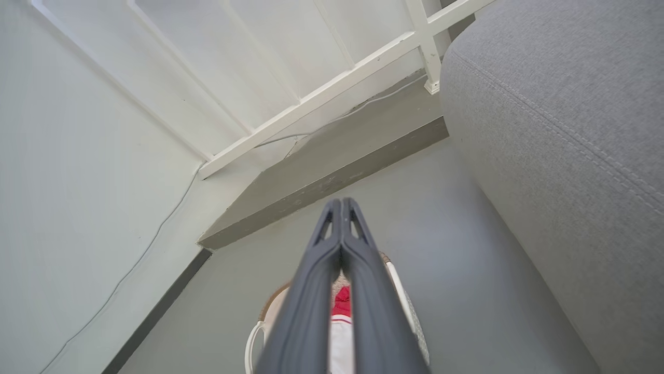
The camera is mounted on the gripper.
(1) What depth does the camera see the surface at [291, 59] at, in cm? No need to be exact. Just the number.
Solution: 91
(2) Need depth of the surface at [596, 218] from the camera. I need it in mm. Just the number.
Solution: 174
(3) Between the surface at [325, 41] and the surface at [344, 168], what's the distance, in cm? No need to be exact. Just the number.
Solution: 47
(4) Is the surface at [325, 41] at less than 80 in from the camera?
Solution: yes
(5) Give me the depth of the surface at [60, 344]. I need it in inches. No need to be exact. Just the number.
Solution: 29
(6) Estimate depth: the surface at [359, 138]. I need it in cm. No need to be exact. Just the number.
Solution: 81
